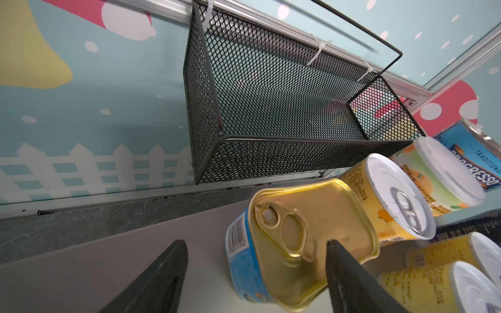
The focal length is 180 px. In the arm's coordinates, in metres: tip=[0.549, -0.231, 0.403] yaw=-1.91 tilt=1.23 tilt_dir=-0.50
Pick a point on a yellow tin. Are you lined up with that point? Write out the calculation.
Yellow tin: at (395, 206)
Spot straight below the gripper: (228, 267)
Gap right in the picture ~ 0.120 m
Gap up in the picture ~ 0.038 m
Picture right, in the arm's axes = (cos(yaw), sin(yaw)) = (cos(-1.91), sin(-1.91)) = (-0.333, -0.943)
Picture up, in the arm's axes = (-sin(yaw), cos(yaw)) = (0.943, -0.333)
Move = gap right * picture right + gap up * picture up = 0.120 * (-0.333, -0.943) + 0.038 * (0.943, -0.333) = (-0.004, -0.126) m
Target = tip + move = (0.549, -0.231) + (-0.004, -0.126) = (0.545, -0.357) m
Length of the move = sqrt((-0.004)**2 + (-0.126)**2) = 0.126 m
Lined up (within 0.02 m)? 0.126 >= 0.02, so no
